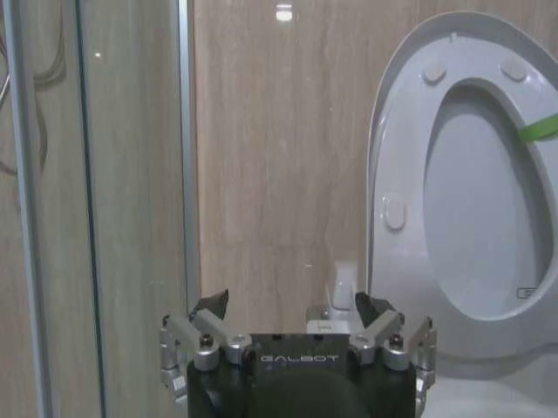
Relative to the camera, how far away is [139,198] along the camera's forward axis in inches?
22.28

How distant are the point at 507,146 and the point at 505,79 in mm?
88

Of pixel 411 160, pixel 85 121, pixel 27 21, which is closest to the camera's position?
pixel 27 21

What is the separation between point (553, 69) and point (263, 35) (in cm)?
61.4

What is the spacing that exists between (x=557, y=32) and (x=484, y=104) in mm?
434

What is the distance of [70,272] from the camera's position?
0.387 m

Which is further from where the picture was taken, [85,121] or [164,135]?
[164,135]

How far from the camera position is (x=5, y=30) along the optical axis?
31.5 centimetres

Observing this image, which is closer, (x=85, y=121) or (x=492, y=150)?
(x=85, y=121)

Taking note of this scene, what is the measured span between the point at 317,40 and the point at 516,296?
0.613 meters

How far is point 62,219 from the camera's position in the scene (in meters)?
0.372

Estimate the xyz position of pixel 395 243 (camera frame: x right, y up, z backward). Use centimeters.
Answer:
(17.5, -4.0, -42.7)

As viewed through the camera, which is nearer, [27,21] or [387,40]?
[27,21]

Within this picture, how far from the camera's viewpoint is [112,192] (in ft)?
1.536

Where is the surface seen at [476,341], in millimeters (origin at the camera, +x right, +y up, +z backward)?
(284, -146, -400)

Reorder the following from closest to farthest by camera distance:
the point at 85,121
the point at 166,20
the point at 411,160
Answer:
the point at 85,121
the point at 411,160
the point at 166,20

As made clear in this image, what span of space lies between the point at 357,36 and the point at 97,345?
78.0 centimetres

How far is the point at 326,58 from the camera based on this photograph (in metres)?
0.752

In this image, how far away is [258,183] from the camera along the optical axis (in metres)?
0.762

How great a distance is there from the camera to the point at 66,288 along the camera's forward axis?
0.382 m

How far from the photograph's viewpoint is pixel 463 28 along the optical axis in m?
0.528

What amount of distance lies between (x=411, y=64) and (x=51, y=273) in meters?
0.622

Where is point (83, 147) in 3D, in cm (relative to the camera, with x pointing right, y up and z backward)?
(-28.0, 6.5, -39.2)
